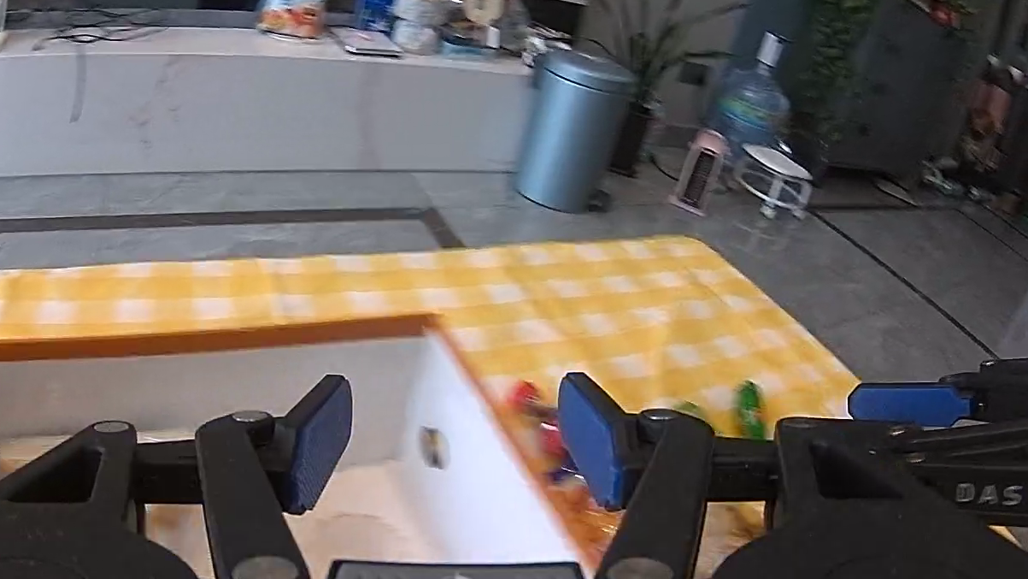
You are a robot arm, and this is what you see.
Input: how far away is the grey bin at (582, 91) from the camera in this shot
Output: approximately 1.58 meters
Input: teleop here, will the grey bin at (582, 91) fit between the pads at 0.43 meters open?
Output: yes
Input: In the real world, how long is the grey bin at (582, 91)?
Output: approximately 0.43 meters
